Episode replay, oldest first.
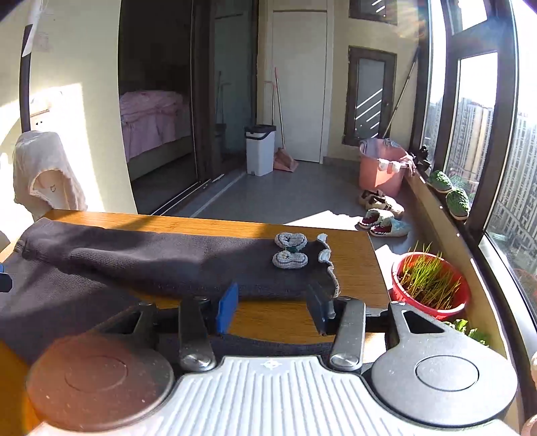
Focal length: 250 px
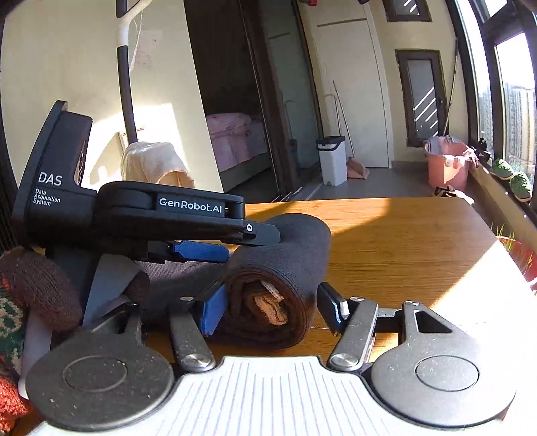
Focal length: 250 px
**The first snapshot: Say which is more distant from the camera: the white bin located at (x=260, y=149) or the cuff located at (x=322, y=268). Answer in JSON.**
{"answer": "white bin"}

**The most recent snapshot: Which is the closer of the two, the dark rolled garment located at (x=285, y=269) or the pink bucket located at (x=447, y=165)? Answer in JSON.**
{"answer": "dark rolled garment"}

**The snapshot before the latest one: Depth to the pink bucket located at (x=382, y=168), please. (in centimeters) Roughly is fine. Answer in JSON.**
{"answer_cm": 156}

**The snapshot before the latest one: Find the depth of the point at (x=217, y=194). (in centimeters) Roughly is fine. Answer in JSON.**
{"answer_cm": 164}

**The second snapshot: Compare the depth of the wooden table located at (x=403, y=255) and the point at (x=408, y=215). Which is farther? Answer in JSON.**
{"answer": "point at (x=408, y=215)"}

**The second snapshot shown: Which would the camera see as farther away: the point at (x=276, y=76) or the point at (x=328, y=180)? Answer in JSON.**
{"answer": "point at (x=328, y=180)"}

